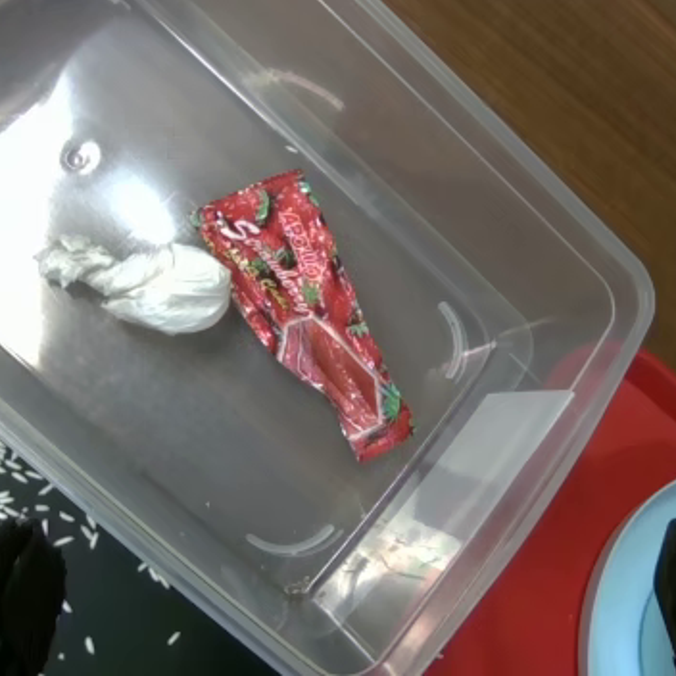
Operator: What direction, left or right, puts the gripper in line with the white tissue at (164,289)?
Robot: left
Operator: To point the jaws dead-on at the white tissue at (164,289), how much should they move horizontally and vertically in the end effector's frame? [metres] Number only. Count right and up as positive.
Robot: [-0.078, -0.022]
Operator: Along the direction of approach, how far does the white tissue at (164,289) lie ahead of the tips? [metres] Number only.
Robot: 0.159
